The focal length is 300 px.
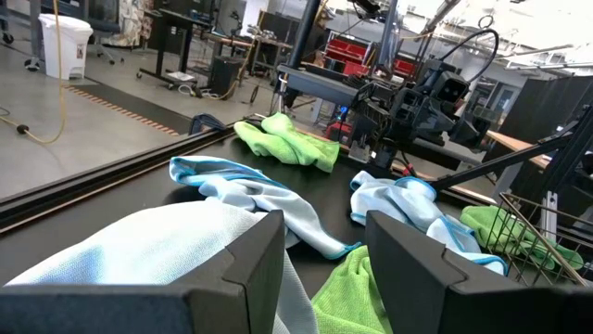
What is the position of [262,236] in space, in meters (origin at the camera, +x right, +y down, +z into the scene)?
(-0.010, 0.018, 0.082)

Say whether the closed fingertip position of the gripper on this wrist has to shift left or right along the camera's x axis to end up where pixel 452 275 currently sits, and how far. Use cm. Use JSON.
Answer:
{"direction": "right", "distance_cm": 2.1}

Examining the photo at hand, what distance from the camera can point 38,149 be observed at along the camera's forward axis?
1.954 m

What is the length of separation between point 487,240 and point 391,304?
0.559 meters

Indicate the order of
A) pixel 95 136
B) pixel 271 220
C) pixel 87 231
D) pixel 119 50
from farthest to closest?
pixel 119 50 → pixel 95 136 → pixel 87 231 → pixel 271 220

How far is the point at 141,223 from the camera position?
0.144 m

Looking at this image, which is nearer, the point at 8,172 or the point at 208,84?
the point at 8,172

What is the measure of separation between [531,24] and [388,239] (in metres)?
6.153

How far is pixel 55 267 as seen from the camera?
12.6cm

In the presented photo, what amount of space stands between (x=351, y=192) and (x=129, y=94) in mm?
3598

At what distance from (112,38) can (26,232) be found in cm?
565.3

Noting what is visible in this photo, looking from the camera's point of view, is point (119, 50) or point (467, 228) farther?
point (119, 50)

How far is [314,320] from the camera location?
0.204 metres

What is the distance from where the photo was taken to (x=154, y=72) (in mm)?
4232

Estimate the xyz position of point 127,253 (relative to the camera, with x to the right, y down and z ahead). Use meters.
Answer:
(-0.074, 0.036, 0.129)

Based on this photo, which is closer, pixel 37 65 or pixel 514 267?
pixel 514 267

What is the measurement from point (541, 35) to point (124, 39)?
260.65 inches

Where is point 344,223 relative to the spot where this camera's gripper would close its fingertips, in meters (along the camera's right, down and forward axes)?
(0.062, 0.065, 0.371)

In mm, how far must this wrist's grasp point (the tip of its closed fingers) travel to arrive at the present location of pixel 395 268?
34

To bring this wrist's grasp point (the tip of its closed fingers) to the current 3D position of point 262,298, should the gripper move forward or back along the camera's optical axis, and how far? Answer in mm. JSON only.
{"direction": "back", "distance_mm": 38}

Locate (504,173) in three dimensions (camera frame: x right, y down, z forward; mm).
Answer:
(2205, 41, 3199)

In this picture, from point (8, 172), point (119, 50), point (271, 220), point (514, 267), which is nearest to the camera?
point (271, 220)

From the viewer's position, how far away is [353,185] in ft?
2.035

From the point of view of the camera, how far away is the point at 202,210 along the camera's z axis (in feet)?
0.494

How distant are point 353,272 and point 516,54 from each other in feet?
19.036

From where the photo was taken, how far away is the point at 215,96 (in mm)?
4344

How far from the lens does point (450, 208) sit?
2.252 ft
